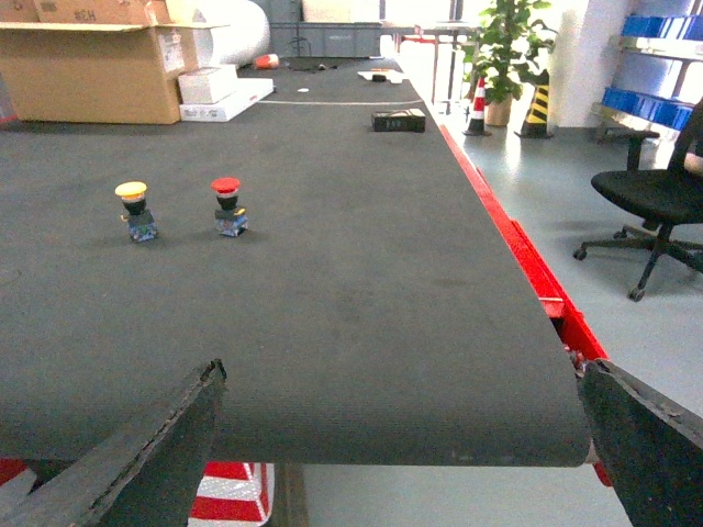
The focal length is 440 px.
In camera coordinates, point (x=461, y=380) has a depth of 40.8 centimeters.
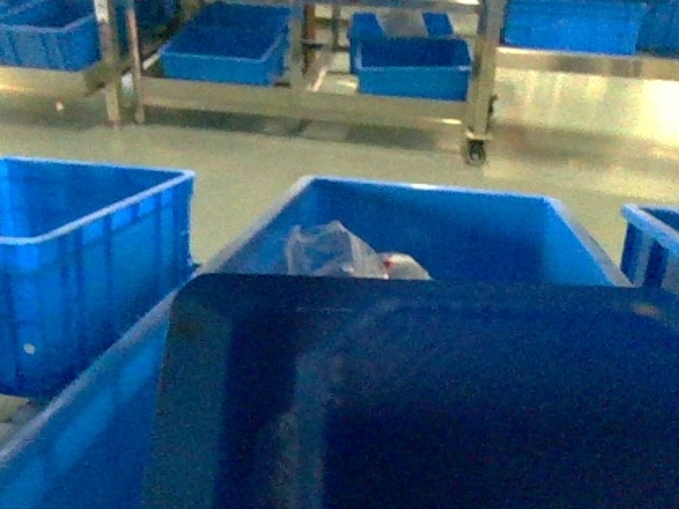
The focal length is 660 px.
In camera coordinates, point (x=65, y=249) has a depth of 61.6 centimeters.
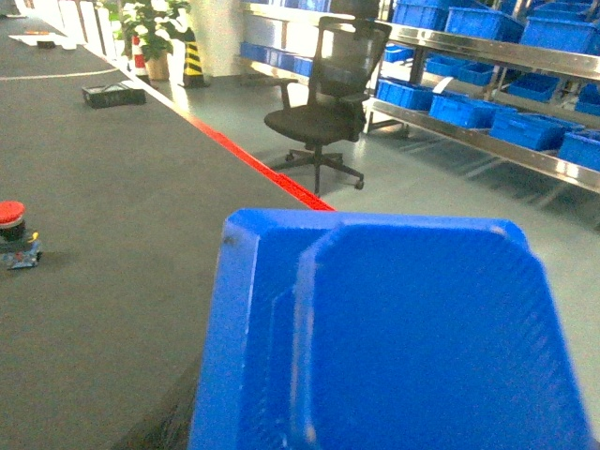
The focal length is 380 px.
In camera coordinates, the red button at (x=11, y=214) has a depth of 43.6 centimeters.
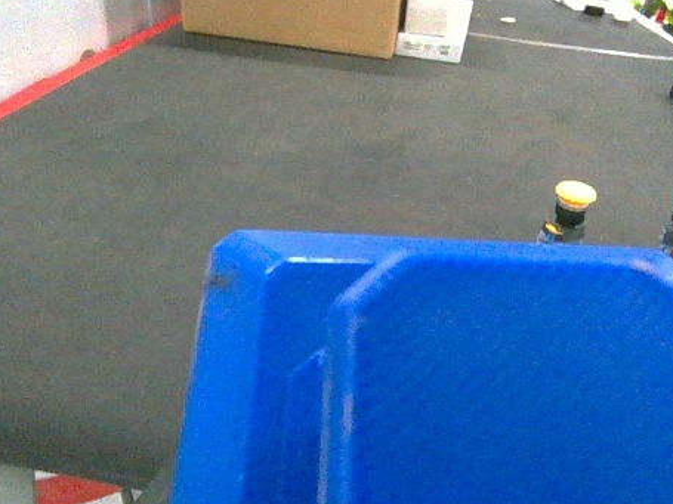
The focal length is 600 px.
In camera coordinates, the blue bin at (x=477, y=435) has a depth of 6.3 centimeters.
